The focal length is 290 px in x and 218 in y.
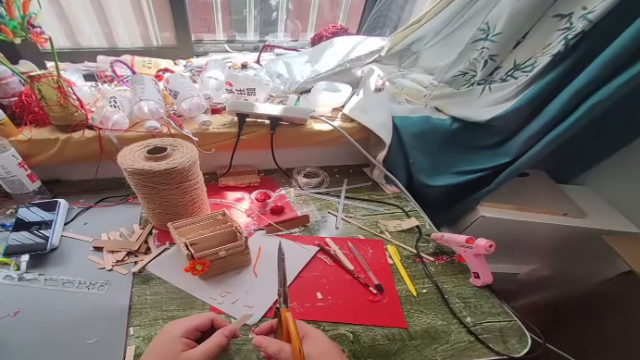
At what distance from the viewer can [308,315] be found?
407 millimetres

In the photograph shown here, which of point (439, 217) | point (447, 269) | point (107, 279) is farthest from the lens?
point (439, 217)

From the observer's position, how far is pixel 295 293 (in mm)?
440

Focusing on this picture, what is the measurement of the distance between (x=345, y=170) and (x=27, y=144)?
0.697 metres

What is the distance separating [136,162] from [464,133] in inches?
26.93

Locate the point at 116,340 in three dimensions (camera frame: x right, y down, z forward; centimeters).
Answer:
(-28.1, 29.4, 31.7)

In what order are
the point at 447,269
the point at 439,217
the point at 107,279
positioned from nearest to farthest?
the point at 107,279 < the point at 447,269 < the point at 439,217

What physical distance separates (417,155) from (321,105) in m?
0.260

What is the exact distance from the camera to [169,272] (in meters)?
0.430

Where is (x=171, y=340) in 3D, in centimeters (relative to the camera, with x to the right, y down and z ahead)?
(-15.8, 22.9, 25.8)

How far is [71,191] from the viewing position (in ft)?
1.916

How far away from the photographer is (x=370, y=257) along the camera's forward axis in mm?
535

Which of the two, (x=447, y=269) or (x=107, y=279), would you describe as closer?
(x=107, y=279)

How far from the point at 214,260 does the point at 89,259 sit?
0.828ft

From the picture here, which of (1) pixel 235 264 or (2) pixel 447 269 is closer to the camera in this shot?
(1) pixel 235 264

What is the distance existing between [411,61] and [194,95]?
674mm

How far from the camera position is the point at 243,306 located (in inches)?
15.68

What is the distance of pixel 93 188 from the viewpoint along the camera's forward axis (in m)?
0.608

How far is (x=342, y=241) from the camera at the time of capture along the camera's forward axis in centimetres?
56.1

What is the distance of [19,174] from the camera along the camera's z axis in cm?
47.6

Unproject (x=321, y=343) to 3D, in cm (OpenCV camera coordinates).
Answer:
(0.6, 24.3, 30.1)

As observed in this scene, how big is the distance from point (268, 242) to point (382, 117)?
0.420 m
